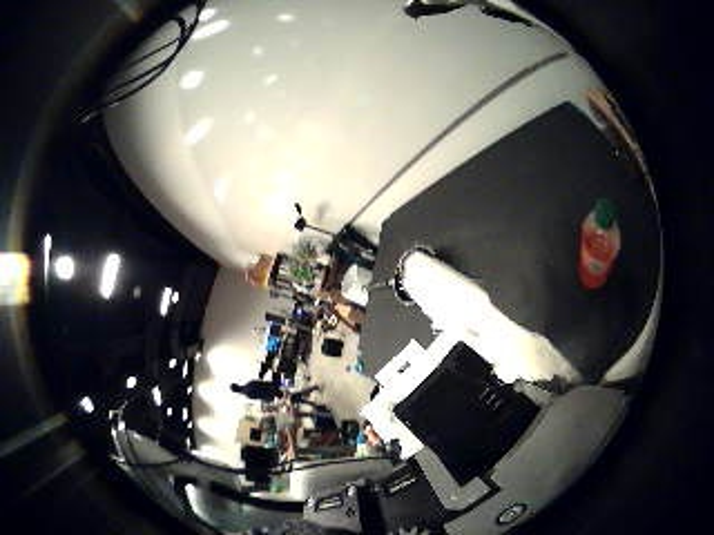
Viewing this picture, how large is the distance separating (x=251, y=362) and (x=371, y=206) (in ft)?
22.516

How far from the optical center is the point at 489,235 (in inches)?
15.75

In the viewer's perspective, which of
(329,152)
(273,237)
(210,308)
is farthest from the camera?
(210,308)

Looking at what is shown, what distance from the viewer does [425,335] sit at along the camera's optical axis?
0.498m

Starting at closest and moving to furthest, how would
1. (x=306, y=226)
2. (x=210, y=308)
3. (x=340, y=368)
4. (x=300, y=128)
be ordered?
(x=300, y=128), (x=306, y=226), (x=340, y=368), (x=210, y=308)

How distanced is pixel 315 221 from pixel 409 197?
0.803m

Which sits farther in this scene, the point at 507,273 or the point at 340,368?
the point at 340,368

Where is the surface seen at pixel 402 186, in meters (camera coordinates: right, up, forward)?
(0.262, 0.405, 0.817)

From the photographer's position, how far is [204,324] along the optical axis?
485.4cm

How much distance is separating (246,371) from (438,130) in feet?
24.820

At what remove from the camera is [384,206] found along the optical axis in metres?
1.002

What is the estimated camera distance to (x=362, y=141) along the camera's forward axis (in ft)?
2.110

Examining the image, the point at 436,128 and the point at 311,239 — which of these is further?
the point at 311,239

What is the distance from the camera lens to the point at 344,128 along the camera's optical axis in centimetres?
59.7

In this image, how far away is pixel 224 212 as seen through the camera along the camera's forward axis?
1.608 meters

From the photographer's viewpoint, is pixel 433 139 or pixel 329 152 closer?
pixel 433 139

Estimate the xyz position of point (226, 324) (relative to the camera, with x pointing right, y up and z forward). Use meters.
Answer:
(-4.626, -2.218, 5.192)

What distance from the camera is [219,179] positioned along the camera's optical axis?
1.053m

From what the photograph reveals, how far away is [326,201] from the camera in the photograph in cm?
110.8

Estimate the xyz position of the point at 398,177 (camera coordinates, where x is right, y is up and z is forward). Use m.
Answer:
(0.234, 0.443, 0.793)

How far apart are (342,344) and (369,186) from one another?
9.754ft

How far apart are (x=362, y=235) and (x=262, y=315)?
593.4 centimetres

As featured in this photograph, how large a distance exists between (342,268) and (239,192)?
117.3 centimetres
